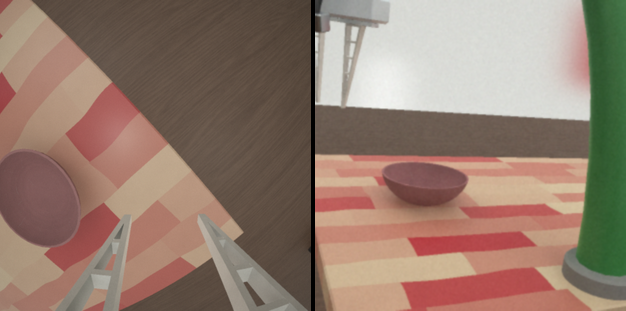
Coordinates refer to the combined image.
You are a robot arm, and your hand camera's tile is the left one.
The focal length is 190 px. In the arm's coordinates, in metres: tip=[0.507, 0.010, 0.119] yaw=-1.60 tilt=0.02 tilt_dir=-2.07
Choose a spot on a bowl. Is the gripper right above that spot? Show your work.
Bowl: at (37, 198)
Spot straight below the gripper: (155, 167)
Offset right in the image ≈ -0.163 m
Offset up in the image ≈ -0.046 m
Image right, in the arm's axes = (cos(yaw), sin(yaw)) = (cos(-1.60), sin(-1.60)) = (-0.029, -1.000)
Image up, in the arm's axes = (-sin(yaw), cos(yaw)) = (1.000, -0.029)
Move = offset right × image right + offset up × image up = -0.163 × (-0.029, -1.000) + (-0.046) × (1.000, -0.029) = (-0.041, 0.164) m
Target = tip + move = (0.507, 0.010) + (-0.041, 0.164) = (0.466, 0.174) m
Length of the move = √((-0.041)² + 0.164²) = 0.169 m
Lined up (within 0.02 m)? 0.169 ≥ 0.02, so no
